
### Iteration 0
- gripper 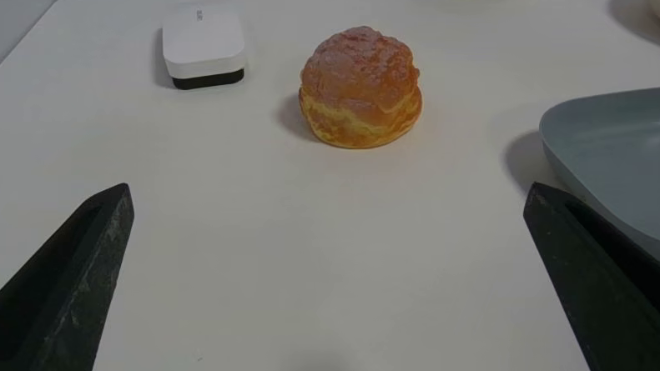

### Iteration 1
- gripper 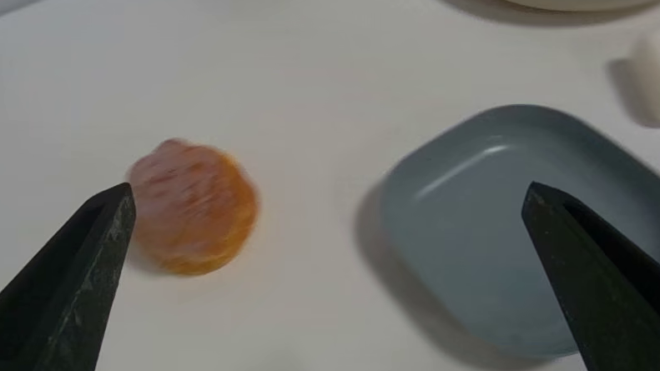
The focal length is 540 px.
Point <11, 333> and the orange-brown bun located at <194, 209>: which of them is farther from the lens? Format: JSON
{"answer": "orange-brown bun located at <194, 209>"}
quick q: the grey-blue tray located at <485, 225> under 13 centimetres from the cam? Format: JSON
{"answer": false}
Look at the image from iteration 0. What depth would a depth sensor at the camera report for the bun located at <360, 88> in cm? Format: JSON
{"answer_cm": 31.1}
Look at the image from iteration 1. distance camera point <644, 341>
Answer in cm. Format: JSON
{"answer_cm": 8.3}
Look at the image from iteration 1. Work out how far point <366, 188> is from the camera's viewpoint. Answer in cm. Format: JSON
{"answer_cm": 32.8}
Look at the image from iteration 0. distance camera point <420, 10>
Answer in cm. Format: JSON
{"answer_cm": 50.4}
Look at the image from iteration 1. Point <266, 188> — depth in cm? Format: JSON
{"answer_cm": 33.2}
